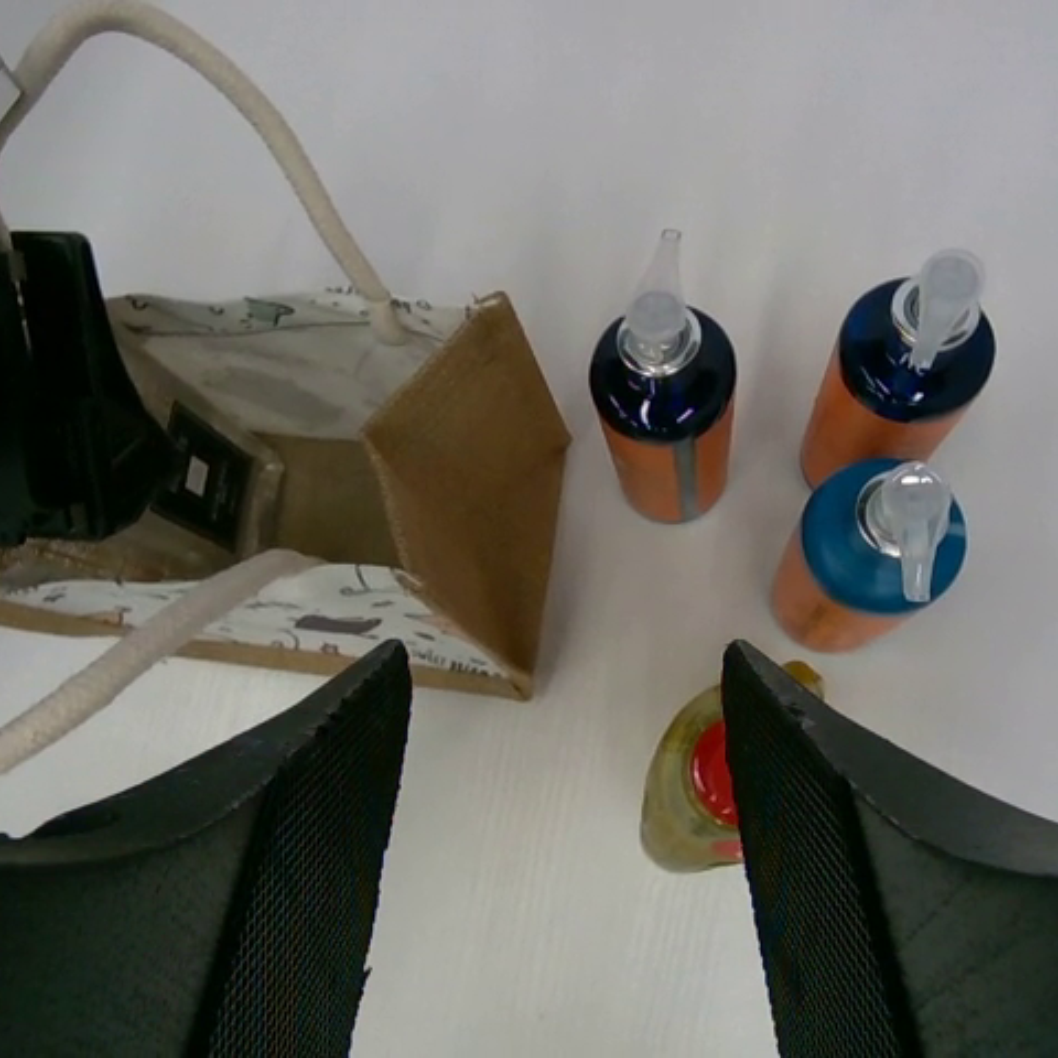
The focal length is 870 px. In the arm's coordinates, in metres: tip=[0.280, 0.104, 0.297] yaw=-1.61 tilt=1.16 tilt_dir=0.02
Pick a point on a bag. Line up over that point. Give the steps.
Bag: pixel (316, 446)
Where the gripper would land: (642, 742)
Gap right in the image ≈ -0.175 m
Gap up in the image ≈ 0.158 m
Image right, in the arm's axes = (cos(yaw), sin(yaw)) = (cos(-1.61), sin(-1.61)) = (-0.039, -0.999)
Image up, in the arm's axes = (-sin(yaw), cos(yaw)) = (0.999, -0.039)
Move = gap right × image right + gap up × image up = -0.175 × (-0.039, -0.999) + 0.158 × (0.999, -0.039) = (0.165, 0.169) m
New position = tip + move = (0.280, 0.104) + (0.165, 0.169) = (0.445, 0.273) m
Length of the move = √(0.165² + 0.169²) = 0.236 m
Already lined up (within 0.02 m)? 0.236 ≥ 0.02, so no
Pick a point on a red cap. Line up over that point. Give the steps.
Red cap: pixel (708, 754)
Where the gripper would land: (642, 742)
Gap right in the image ≈ 0.027 m
Gap up in the image ≈ -0.013 m
Image right, in the arm's axes = (cos(yaw), sin(yaw)) = (cos(-1.61), sin(-1.61)) = (-0.039, -0.999)
Image up, in the arm's axes = (-sin(yaw), cos(yaw)) = (0.999, -0.039)
Move = gap right × image right + gap up × image up = 0.027 × (-0.039, -0.999) + (-0.013) × (0.999, -0.039) = (-0.014, -0.026) m
New position = tip + move = (0.280, 0.104) + (-0.014, -0.026) = (0.266, 0.078) m
Length of the move = √((-0.014)² + (-0.026)²) = 0.030 m
Already lined up (within 0.02 m)? 0.030 ≥ 0.02, so no
